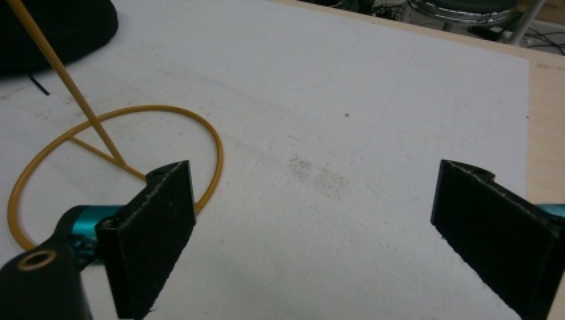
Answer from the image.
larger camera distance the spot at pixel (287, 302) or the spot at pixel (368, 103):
the spot at pixel (368, 103)
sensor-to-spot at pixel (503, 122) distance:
27 cm
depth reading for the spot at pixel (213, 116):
28 cm
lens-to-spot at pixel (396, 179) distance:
23 cm
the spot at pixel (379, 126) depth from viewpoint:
27 cm
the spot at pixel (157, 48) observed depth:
37 cm
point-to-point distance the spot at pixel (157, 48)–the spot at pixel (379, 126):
29 cm
